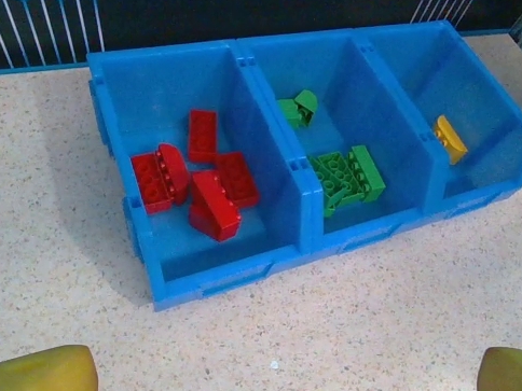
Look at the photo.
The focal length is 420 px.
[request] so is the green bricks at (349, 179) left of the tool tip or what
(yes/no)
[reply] no
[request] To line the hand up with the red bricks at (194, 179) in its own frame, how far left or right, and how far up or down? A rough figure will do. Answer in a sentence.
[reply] The in-plane displacement from the gripper axis to the red bricks at (194, 179) amounts to 9 centimeters to the left and 8 centimeters down.
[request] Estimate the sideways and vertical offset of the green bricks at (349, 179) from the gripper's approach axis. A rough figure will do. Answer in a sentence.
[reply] Go 8 centimeters to the right and 12 centimeters down.
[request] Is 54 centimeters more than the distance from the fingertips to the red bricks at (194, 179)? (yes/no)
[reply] yes
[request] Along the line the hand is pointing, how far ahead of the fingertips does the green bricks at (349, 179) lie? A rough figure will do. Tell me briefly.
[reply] Approximately 41 centimeters.
